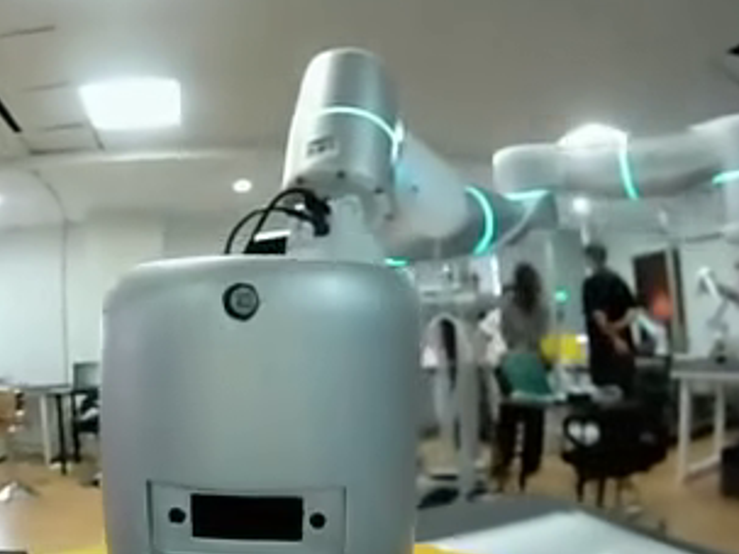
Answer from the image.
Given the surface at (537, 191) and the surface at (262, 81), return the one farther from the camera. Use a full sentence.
For the surface at (537, 191) versus the surface at (262, 81), the deeper object is the surface at (262, 81).
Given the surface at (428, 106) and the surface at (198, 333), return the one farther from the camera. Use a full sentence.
For the surface at (428, 106) versus the surface at (198, 333), the deeper object is the surface at (428, 106).
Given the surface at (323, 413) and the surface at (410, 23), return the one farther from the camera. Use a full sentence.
For the surface at (323, 413) versus the surface at (410, 23), the deeper object is the surface at (410, 23).
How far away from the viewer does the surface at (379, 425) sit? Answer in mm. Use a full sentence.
In this image, the depth of the surface at (379, 425) is roughly 71mm.
